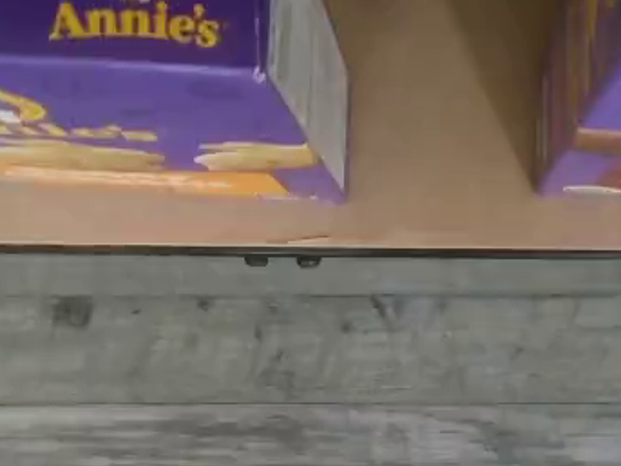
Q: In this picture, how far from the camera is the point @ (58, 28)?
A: 0.214 m
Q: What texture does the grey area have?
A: Wood grain with dark knots
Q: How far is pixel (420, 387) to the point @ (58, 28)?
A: 0.287 m
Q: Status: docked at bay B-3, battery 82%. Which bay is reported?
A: Bay B-3
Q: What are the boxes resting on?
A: They are on a flat, tan-brown surface with a dark front edge.
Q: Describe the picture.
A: Purple boxes, one labelled Annie's, sit on a brown surface above grey wood-look planks.
